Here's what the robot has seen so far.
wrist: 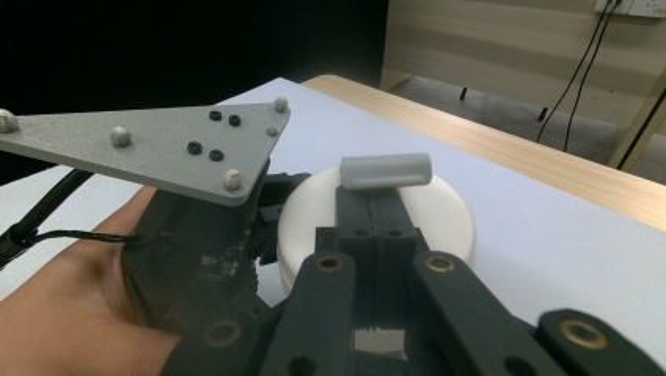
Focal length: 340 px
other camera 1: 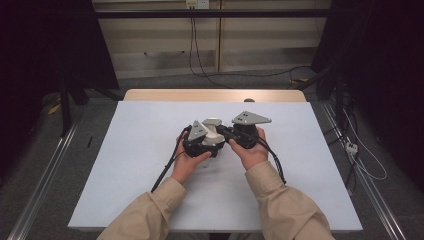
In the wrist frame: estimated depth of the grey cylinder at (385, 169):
99 millimetres.
